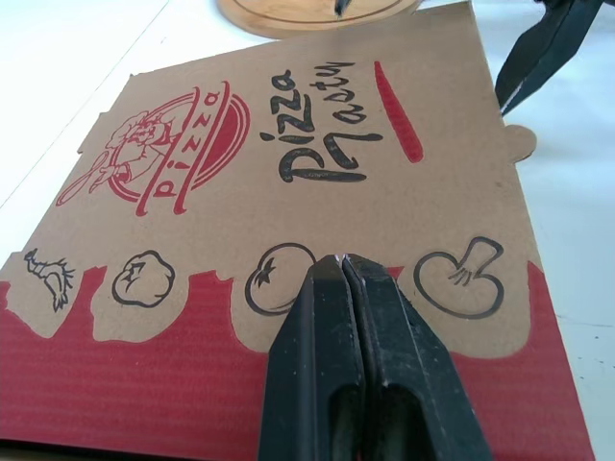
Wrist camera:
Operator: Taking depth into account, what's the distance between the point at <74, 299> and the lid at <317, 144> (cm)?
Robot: 9.9
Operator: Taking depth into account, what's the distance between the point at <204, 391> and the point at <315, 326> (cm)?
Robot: 4.6
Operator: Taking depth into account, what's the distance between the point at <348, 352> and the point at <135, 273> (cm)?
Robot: 9.0
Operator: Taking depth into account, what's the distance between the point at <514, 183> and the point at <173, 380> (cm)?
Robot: 11.0
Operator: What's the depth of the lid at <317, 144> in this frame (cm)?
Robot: 14.0
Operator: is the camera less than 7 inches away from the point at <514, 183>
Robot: yes
